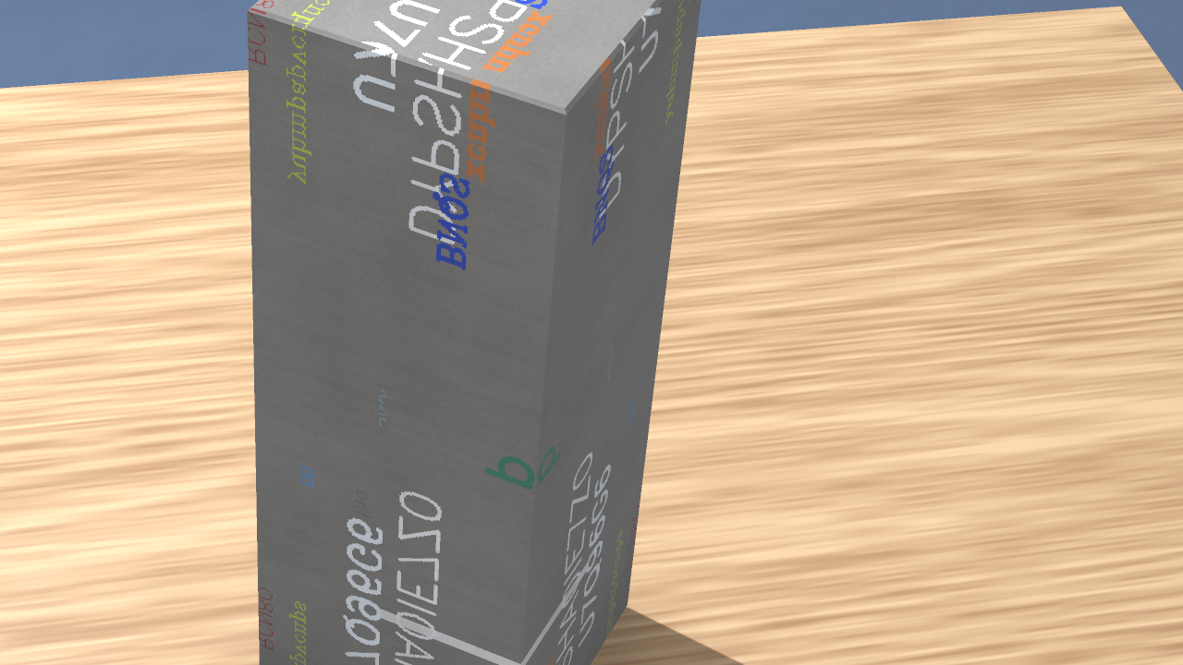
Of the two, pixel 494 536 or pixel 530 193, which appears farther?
pixel 494 536

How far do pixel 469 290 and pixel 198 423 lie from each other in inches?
8.27

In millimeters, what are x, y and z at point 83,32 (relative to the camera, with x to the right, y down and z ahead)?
(-416, -245, 2014)

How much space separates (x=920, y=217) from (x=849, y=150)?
4.1 centimetres

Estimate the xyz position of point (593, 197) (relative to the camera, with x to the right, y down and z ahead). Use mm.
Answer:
(0, -28, 509)

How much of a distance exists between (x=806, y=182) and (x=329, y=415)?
0.296 m

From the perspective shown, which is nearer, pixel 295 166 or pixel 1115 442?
pixel 295 166

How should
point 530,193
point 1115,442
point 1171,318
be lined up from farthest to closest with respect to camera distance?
point 1171,318 > point 1115,442 > point 530,193

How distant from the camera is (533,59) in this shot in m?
0.487

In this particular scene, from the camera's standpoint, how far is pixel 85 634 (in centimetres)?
63.7

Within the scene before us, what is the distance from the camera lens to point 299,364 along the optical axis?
54.8cm

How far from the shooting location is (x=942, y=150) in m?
0.830

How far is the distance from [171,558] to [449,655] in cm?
11.0

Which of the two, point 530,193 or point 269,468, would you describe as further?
point 269,468

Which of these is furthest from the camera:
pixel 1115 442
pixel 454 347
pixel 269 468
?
pixel 1115 442

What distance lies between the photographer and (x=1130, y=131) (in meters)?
0.847

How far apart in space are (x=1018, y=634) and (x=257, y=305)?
23.9cm

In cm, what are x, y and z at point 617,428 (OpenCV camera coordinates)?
(0.6, 2.3, 58.8)

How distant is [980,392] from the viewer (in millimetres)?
736

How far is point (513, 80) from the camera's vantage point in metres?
0.481

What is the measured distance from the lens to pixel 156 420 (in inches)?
27.57

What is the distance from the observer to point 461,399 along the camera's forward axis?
0.533 meters

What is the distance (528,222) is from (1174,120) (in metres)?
0.422
